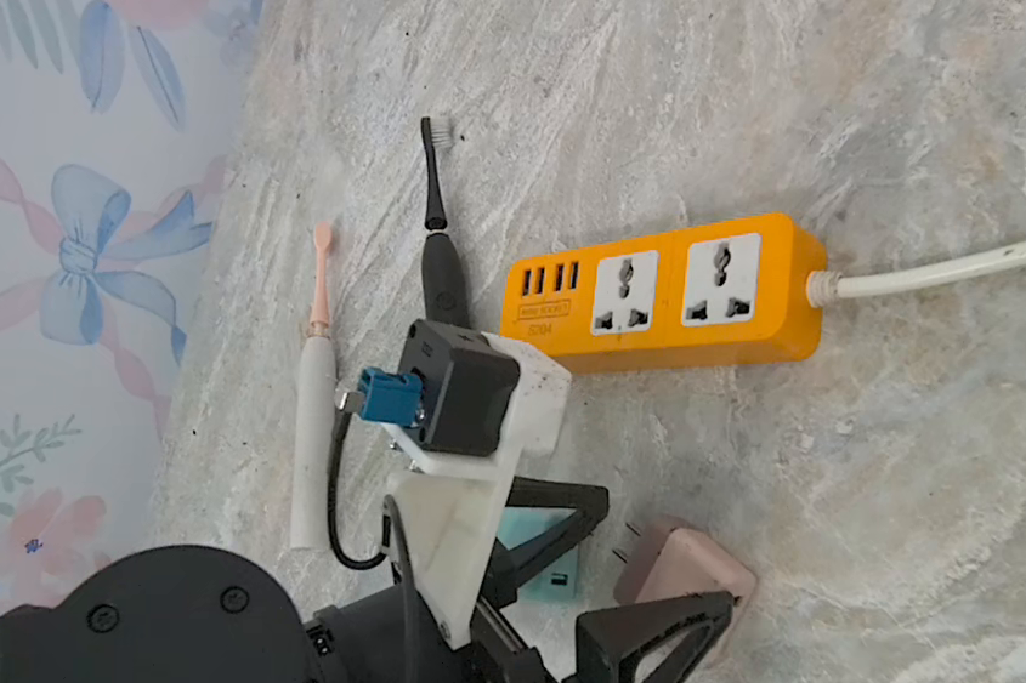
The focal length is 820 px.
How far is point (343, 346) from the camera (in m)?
0.554
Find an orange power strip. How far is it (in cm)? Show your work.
Location: (675, 299)
Edge pixels: (659, 233), (669, 368)
Apparent size = √((669 - 659)² + (368 - 233)²) = 135 px
Actual size ≈ 5.5 cm
Depth = focal length · actual size / apparent size = 820 · 5.5 / 135 = 33.4 cm
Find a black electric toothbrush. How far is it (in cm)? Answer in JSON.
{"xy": [441, 259], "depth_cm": 47.4}
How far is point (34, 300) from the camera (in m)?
0.688
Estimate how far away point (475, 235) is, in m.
0.485
